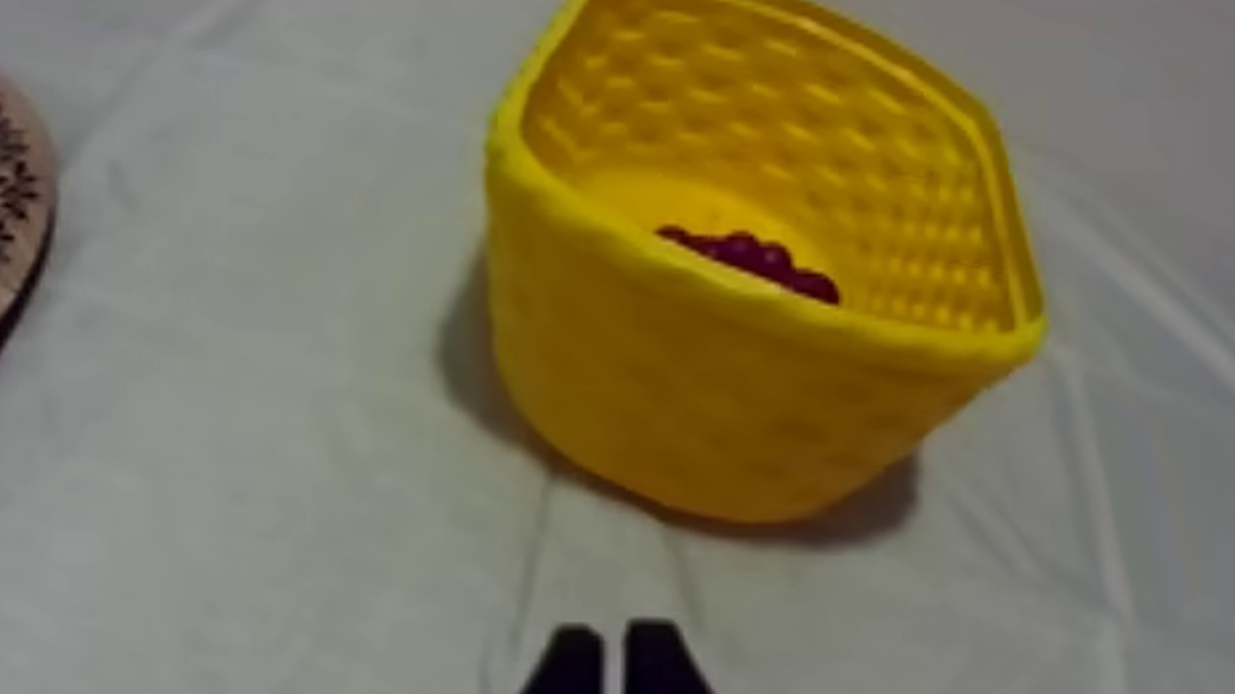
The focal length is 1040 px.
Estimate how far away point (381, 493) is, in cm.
31.3
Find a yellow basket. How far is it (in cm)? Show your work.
Location: (719, 397)
Edges: (491, 132), (991, 382)
Size in the image = √((991 - 491)² + (382 - 132)²) = 559 px
Real size ≈ 15.7 cm
Depth = focal length × real size / size in the image = 1040 × 15.7 / 559 = 29.2 cm
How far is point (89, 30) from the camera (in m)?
0.426
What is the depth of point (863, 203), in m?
0.447
